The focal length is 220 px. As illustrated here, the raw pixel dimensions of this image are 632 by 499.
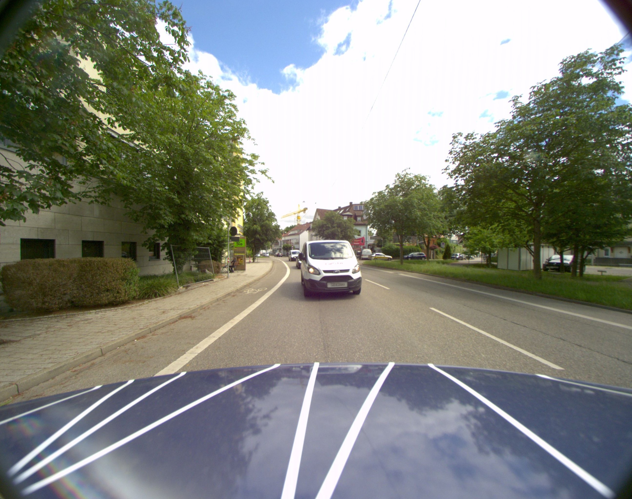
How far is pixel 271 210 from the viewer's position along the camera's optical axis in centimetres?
3313

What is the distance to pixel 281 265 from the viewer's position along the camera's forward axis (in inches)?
1036

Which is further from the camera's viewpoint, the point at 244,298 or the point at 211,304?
the point at 244,298

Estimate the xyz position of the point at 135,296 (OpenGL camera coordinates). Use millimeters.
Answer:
(-5779, -1407, -7049)

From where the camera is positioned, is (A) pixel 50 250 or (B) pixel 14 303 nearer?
(B) pixel 14 303

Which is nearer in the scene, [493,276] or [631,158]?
[631,158]

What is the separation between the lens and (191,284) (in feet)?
33.9

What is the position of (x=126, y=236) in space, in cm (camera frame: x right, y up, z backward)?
(-829, 65, -966)

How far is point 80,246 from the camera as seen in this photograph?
26.0 feet

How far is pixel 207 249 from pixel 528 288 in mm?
16541

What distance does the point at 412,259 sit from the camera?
32107 mm

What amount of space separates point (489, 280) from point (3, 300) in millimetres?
16828

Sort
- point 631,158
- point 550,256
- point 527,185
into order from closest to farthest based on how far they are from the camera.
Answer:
point 631,158 < point 527,185 < point 550,256

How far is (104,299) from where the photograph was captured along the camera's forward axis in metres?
6.17

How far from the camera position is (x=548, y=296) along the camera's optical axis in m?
7.74

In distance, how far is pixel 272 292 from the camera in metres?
9.41

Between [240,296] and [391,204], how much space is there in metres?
14.8

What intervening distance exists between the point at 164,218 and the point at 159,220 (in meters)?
1.28

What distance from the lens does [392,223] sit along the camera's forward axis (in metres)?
22.5

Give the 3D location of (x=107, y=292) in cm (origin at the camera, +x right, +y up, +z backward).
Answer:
(-586, -114, -619)

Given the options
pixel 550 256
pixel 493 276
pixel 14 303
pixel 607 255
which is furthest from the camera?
pixel 607 255

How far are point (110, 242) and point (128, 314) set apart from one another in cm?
445

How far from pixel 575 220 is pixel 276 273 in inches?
667
